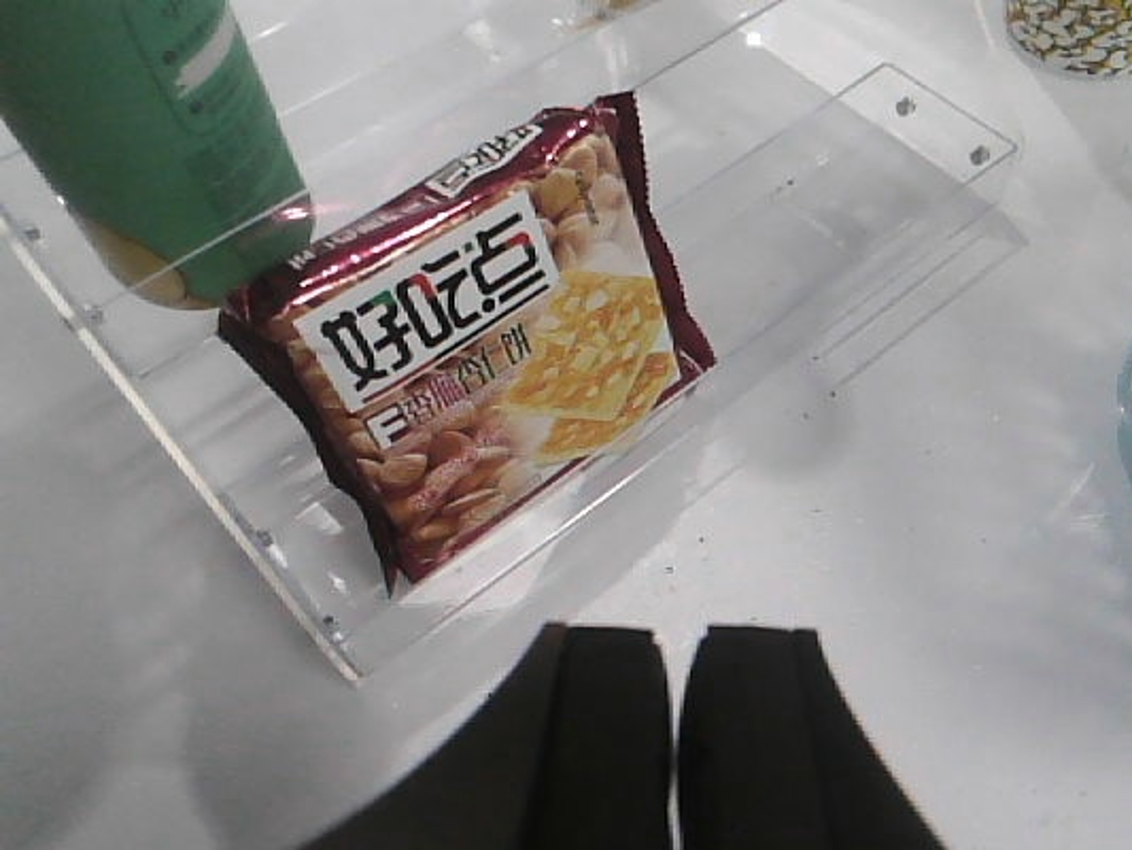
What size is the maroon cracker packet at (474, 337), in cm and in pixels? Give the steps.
True span ≈ 13.3 cm
Edges: (315, 443), (653, 219)
Apparent span = sqrt((653 - 315)^2 + (443 - 219)^2) = 405 px
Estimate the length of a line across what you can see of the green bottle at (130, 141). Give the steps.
True span ≈ 6.2 cm
Edges: (47, 177), (263, 86)
Apparent span = sqrt((263 - 47)^2 + (177 - 86)^2) = 234 px
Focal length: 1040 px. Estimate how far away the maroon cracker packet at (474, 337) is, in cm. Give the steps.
Distance = focal length * true span / apparent span = 1040 * 13.3 / 405 = 34.2 cm
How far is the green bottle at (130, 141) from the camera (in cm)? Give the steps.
Distance = focal length * true span / apparent span = 1040 * 6.2 / 234 = 27.6 cm
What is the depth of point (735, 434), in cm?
41.5
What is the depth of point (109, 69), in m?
0.26
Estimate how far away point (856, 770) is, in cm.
8.9
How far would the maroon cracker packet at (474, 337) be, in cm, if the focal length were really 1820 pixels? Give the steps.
Distance = focal length * true span / apparent span = 1820 * 13.3 / 405 = 59.8 cm
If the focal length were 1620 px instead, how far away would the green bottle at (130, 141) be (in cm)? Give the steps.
Distance = focal length * true span / apparent span = 1620 * 6.2 / 234 = 42.9 cm
